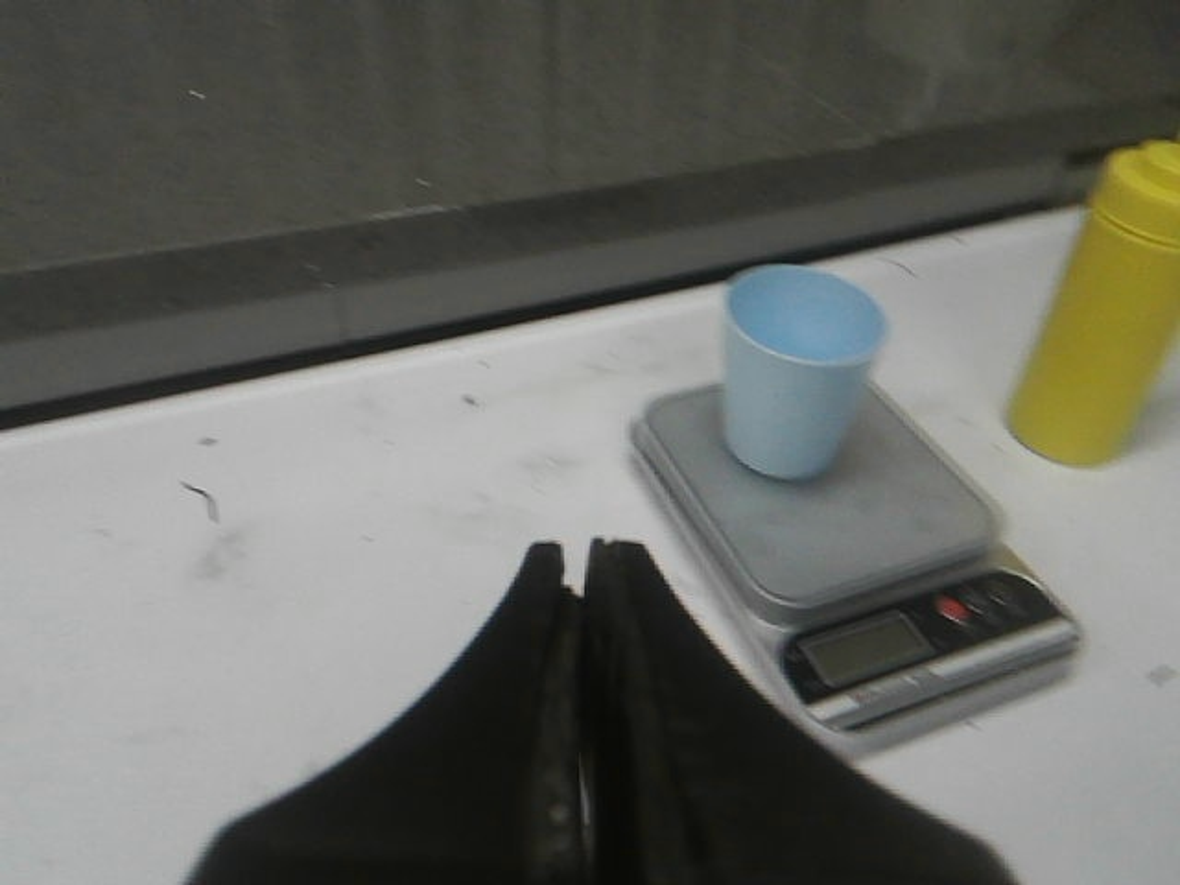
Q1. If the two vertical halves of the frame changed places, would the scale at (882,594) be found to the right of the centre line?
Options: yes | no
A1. no

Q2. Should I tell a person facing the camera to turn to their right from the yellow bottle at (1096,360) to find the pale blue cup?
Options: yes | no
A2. yes

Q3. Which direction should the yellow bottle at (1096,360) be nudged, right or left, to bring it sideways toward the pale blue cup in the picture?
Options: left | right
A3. left

